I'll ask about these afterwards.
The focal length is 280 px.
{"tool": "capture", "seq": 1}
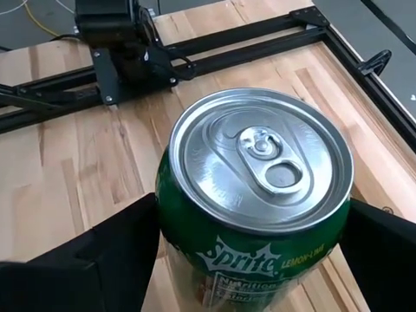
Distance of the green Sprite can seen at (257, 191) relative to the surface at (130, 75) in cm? Approx. 42.4 centimetres.
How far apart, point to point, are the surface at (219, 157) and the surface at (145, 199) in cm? Approx. 3.3 centimetres.
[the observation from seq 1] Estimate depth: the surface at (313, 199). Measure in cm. Approx. 7.4 centimetres.
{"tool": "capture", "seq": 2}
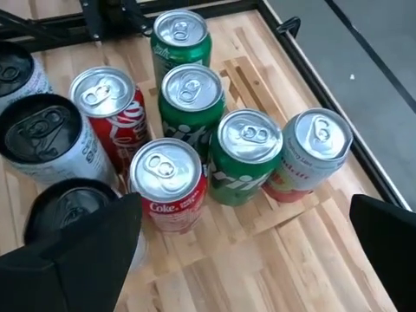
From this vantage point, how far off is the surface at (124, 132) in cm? Approx. 25.6 centimetres.
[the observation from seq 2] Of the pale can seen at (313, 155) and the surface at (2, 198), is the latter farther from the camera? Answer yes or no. Yes.
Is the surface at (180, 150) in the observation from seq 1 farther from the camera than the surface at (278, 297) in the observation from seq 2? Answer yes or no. No.
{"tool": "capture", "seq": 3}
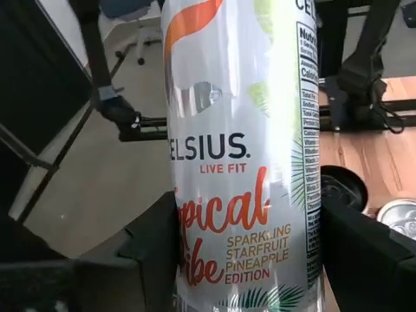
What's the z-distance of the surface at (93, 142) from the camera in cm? Approx. 226.6 centimetres.
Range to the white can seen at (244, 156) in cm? Approx. 7.7 centimetres.
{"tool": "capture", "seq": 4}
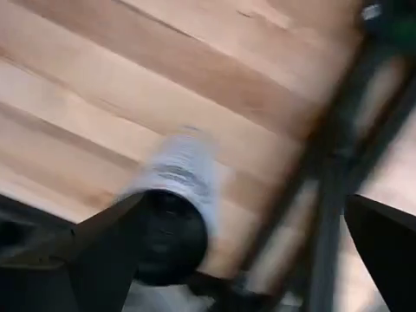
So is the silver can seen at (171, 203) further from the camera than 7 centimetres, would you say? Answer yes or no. Yes.
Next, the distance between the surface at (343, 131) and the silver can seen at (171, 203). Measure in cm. Approx. 20.0 centimetres.
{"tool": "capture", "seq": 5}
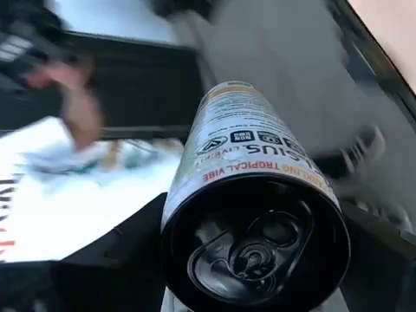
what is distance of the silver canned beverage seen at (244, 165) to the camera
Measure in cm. Approx. 7.5 centimetres.
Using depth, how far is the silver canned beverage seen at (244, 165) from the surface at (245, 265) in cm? Approx. 2.8 centimetres.
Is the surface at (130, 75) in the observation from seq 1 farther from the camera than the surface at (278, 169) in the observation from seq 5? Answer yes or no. Yes.
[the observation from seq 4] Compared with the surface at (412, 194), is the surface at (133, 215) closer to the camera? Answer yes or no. Yes.
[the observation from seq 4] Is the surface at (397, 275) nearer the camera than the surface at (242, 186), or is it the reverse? The surface at (397, 275).
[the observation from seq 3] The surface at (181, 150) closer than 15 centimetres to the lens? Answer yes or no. Yes.
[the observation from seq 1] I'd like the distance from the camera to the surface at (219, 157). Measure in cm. Approx. 8.0 centimetres.
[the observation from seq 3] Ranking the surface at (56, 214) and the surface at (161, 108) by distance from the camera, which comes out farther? The surface at (161, 108).
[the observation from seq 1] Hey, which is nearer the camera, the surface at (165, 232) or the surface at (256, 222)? The surface at (256, 222).
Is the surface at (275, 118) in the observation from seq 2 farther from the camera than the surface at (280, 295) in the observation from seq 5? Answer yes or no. Yes.
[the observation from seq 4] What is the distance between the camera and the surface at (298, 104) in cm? Approx. 27.1 centimetres.
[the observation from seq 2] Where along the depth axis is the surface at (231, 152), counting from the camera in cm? Approx. 23.1 centimetres.
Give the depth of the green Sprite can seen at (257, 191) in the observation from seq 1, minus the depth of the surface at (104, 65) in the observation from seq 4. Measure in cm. -18.8 centimetres.
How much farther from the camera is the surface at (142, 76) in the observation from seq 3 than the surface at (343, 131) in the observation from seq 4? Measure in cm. 243.2 centimetres.
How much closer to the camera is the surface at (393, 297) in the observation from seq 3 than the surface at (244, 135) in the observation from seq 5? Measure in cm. 3.4 centimetres.
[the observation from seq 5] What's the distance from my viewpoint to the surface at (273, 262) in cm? Approx. 7.8 centimetres.
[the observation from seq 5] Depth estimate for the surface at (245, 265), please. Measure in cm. Approx. 7.8 centimetres.
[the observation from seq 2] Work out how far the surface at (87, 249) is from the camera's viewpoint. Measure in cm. Approx. 7.1 centimetres.
